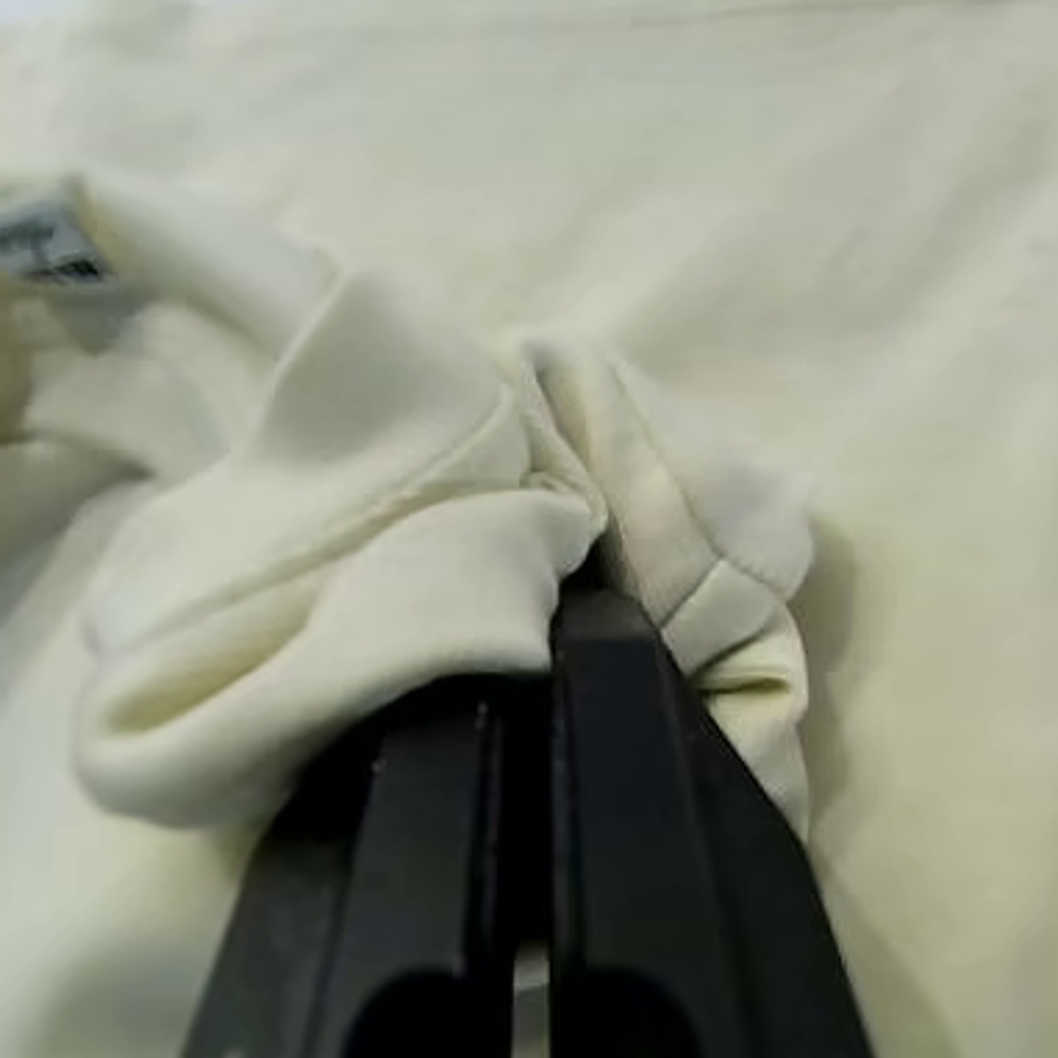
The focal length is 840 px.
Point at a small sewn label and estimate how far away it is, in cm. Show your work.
Pixel: (31, 237)
Edges: (33, 195), (33, 284)
Size in pixels = 284 − 195 = 89 px
Physical size ≈ 1.4 cm
Distance from the camera = focal length × physical size / size in pixels = 840 × 1.4 / 89 = 13.2 cm
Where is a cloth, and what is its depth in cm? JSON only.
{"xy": [870, 181], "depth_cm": 12.9}
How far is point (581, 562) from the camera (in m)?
0.09
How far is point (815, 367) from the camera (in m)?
0.12
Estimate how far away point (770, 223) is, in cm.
13.1
